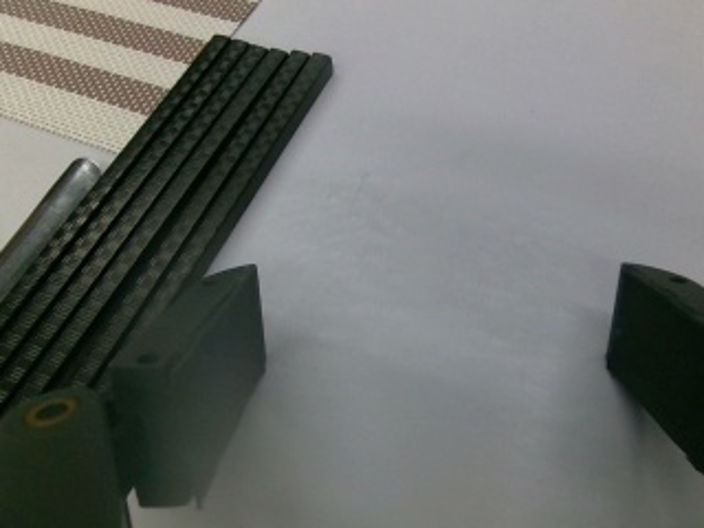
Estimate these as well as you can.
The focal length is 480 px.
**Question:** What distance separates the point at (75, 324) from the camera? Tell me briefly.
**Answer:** Maybe 10.9 cm.

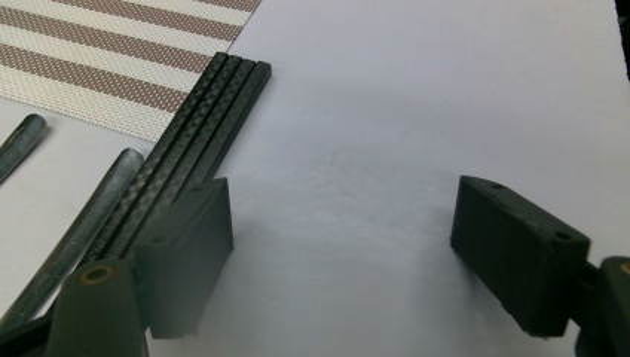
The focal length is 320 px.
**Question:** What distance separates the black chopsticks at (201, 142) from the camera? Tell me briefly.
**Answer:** Maybe 11.7 cm.

